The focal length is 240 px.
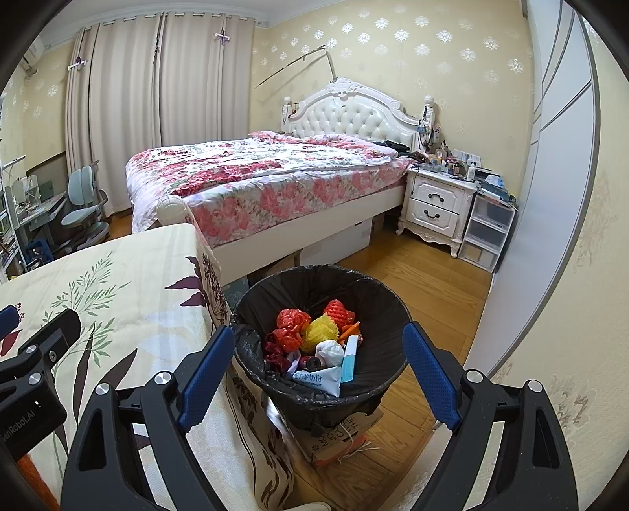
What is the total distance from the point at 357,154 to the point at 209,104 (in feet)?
7.682

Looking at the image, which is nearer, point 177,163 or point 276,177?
point 276,177

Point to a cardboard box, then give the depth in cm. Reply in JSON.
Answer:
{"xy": [342, 436], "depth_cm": 40.5}

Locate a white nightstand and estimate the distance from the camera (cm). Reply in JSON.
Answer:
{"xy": [436, 204], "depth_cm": 156.7}

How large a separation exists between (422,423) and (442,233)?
4.482 feet

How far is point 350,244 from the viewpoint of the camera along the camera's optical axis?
1.529 m

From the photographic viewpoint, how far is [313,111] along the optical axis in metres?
2.370

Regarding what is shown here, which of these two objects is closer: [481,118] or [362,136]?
[481,118]

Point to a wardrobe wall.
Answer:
(550, 197)

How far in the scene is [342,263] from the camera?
1.497 meters

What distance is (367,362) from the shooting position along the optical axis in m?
0.330

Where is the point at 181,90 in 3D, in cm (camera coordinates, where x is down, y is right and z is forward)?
(-209.8, -163.9, 198.6)

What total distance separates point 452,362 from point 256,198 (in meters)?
0.849

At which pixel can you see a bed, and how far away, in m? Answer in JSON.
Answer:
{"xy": [267, 173], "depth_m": 0.885}

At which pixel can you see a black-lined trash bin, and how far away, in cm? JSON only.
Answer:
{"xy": [374, 299], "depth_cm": 42.0}

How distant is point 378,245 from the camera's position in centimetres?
171.8

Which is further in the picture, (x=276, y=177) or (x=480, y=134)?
(x=480, y=134)

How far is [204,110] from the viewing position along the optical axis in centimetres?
235.8

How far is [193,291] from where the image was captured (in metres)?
0.278

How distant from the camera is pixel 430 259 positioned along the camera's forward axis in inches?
62.92

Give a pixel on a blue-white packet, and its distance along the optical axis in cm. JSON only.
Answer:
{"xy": [319, 379], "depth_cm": 31.5}

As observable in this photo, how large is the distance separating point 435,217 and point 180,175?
1.624m

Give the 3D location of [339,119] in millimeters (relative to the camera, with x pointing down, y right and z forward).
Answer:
(-1509, 227, 2181)
